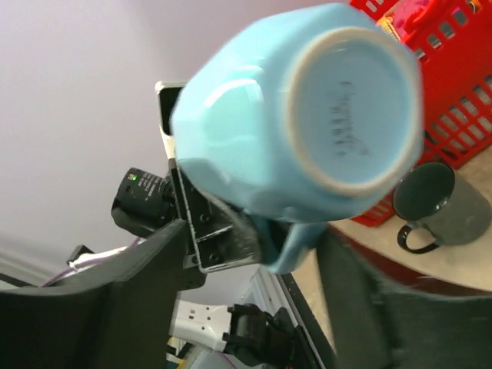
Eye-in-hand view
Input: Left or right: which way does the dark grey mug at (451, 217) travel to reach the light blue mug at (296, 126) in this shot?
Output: left
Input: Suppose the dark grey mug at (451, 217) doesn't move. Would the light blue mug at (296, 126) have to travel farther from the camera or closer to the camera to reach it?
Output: farther
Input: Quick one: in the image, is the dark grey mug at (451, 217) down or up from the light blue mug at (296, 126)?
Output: down
